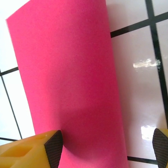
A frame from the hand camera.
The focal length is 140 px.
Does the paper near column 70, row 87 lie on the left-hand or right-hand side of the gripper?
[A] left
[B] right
A
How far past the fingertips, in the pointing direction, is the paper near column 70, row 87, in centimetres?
1.1 centimetres.
